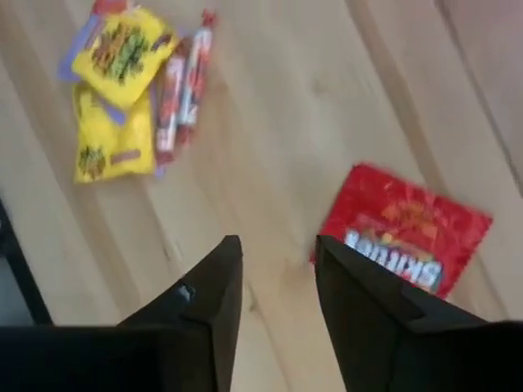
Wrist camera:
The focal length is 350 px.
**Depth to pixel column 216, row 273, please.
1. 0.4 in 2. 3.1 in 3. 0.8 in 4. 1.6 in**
2

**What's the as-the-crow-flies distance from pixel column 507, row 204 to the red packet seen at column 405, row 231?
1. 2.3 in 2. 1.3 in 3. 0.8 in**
1

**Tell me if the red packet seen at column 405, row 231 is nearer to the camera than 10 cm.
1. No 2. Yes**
1

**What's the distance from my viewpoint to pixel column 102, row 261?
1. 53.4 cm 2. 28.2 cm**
2

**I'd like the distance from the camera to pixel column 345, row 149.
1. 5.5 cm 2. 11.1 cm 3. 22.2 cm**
3

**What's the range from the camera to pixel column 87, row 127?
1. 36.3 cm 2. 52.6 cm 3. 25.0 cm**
3

